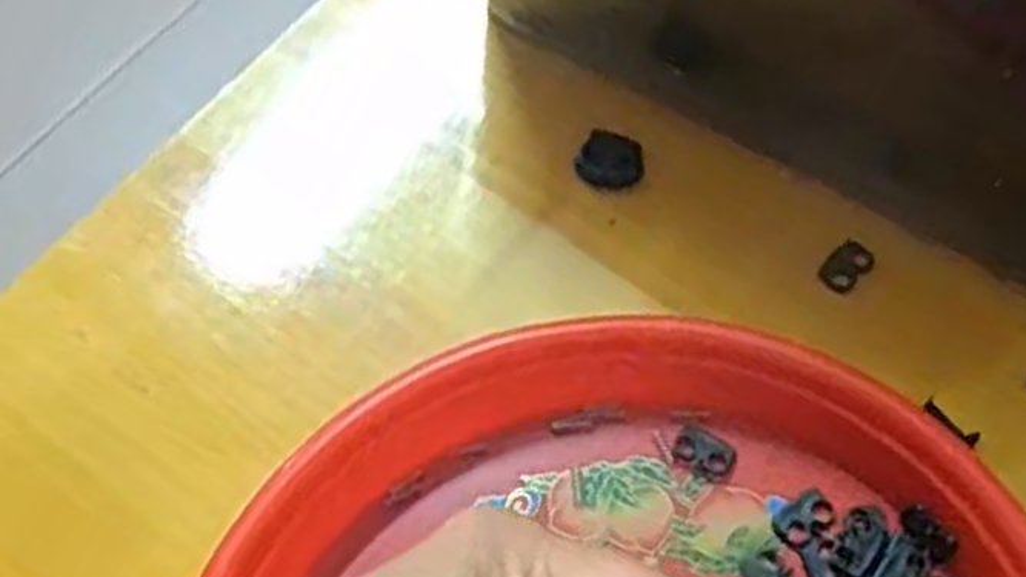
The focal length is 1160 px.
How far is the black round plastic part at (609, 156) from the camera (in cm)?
37.6
